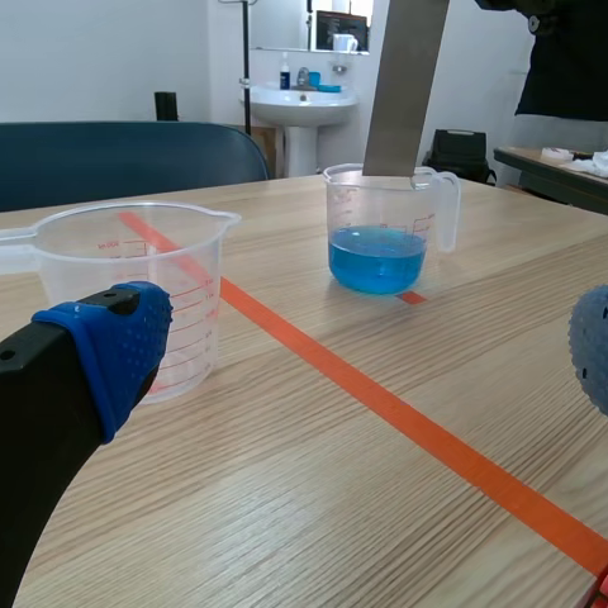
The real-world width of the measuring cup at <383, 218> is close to 0.089 m.
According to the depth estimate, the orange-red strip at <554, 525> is 0.205 m from the camera.
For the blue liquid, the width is 0.074 m.
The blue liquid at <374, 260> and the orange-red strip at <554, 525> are 0.222 m apart.
